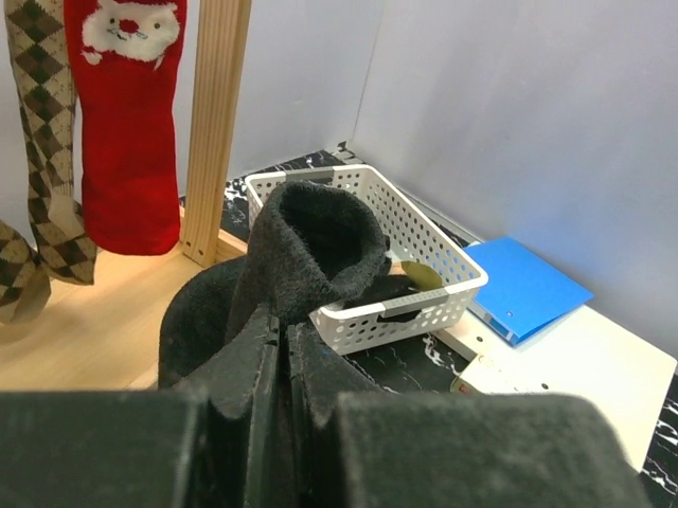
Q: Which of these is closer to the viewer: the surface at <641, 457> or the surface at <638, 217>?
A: surface at <641, 457>
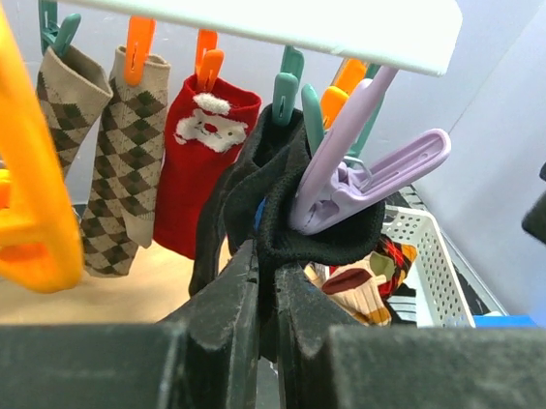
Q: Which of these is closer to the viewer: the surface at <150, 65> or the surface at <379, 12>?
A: surface at <379, 12>
